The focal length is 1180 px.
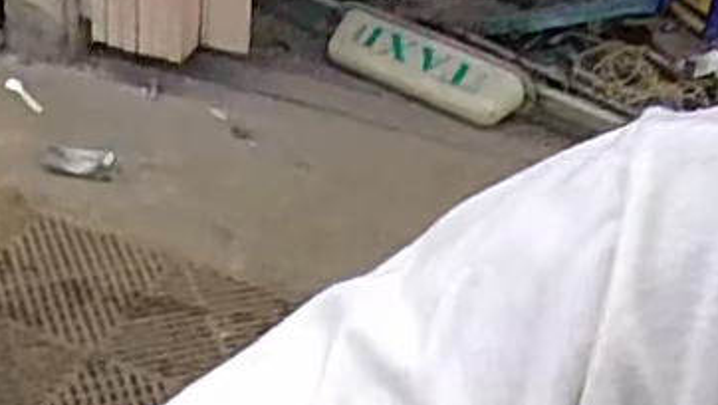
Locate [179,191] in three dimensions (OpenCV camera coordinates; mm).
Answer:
(-241, -15, 1580)

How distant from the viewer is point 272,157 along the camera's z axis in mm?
1656

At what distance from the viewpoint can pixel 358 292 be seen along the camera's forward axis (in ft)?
1.010

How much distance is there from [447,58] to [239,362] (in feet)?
4.802

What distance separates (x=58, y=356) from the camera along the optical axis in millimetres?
1276

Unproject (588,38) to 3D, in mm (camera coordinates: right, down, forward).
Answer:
(359, -257, 1866)

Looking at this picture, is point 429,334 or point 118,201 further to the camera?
point 118,201

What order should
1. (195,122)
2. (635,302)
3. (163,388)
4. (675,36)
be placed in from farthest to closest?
(675,36) → (195,122) → (163,388) → (635,302)

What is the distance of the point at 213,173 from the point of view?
1.618 m

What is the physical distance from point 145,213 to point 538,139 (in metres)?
0.610

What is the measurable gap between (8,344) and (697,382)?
1.148 metres

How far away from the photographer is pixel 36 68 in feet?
5.951

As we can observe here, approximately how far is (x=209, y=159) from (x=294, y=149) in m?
0.121

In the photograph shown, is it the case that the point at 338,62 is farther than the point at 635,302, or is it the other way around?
the point at 338,62

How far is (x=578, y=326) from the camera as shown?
0.246 metres

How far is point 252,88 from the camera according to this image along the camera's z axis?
1.824 m

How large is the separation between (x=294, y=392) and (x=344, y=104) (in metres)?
1.513

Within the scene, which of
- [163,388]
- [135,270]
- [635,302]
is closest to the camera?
[635,302]

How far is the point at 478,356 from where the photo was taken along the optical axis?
0.259 metres

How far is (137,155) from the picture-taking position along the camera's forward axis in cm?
164.8

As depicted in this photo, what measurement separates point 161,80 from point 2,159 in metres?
0.290

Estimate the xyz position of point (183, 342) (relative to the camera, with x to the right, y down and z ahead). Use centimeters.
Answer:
(-19.2, 15.3, 128.6)

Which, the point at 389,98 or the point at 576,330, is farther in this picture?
the point at 389,98
